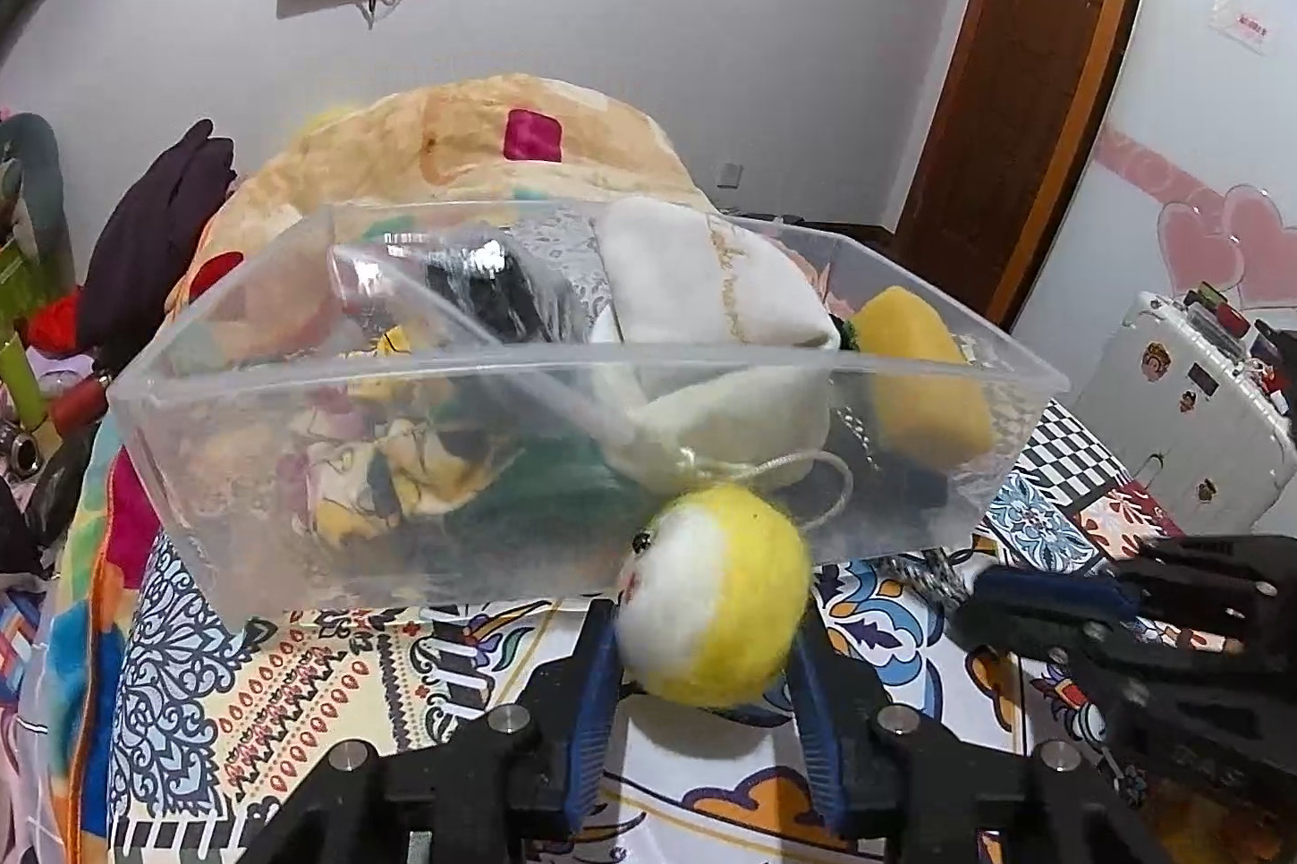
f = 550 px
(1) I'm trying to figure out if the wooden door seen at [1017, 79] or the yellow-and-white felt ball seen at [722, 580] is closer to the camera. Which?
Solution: the yellow-and-white felt ball
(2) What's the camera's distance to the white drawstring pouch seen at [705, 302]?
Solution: 16.4cm
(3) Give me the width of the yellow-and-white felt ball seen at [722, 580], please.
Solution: 3.8cm
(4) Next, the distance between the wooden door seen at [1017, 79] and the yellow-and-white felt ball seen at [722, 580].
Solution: 226.2cm
